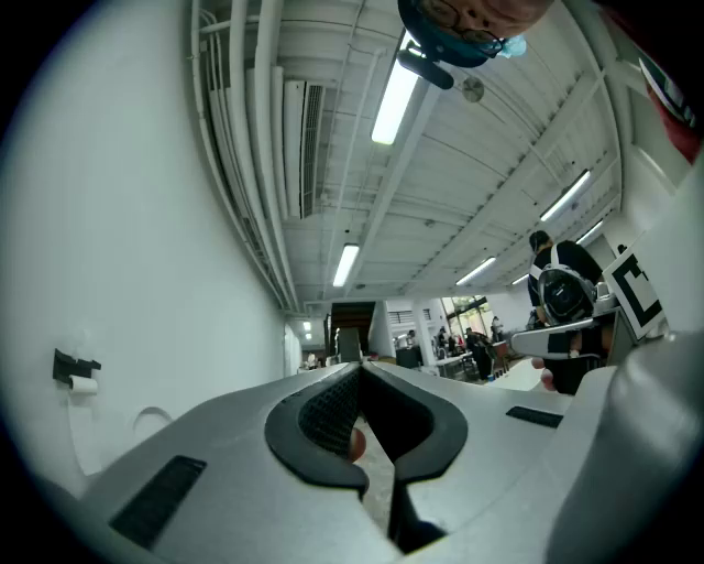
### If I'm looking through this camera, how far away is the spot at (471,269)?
3.62 m

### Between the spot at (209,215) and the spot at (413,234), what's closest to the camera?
the spot at (209,215)

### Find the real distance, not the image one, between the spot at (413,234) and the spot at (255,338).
2.88 m

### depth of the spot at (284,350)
3.97 m

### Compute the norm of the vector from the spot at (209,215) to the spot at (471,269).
4.83 m

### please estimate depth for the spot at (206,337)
1.03 m

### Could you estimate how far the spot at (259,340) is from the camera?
2.28 m

